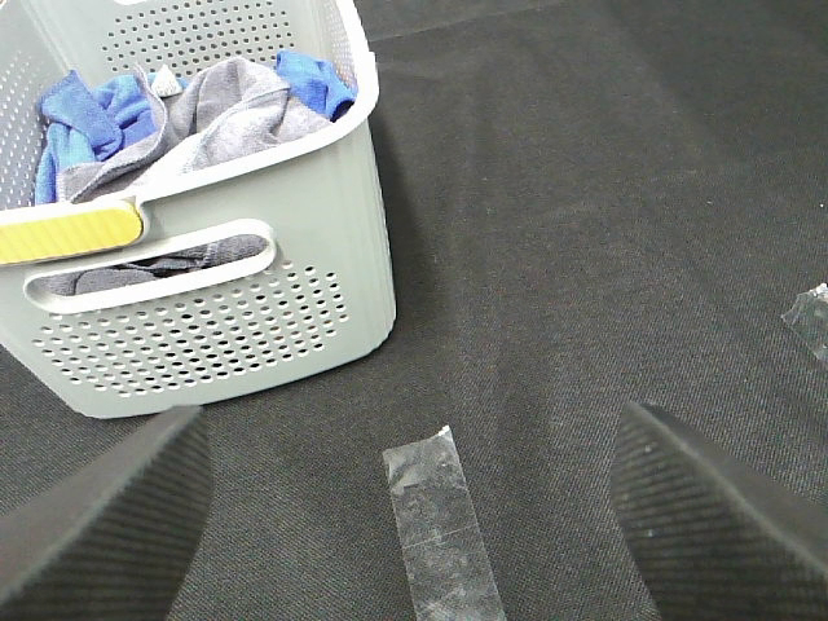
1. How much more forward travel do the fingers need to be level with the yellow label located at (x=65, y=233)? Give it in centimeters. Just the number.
17.0
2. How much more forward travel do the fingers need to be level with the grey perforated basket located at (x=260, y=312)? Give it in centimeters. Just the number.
23.5
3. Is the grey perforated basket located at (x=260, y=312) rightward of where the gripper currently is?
Nope
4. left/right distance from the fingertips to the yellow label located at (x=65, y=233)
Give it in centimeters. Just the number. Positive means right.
-14.8
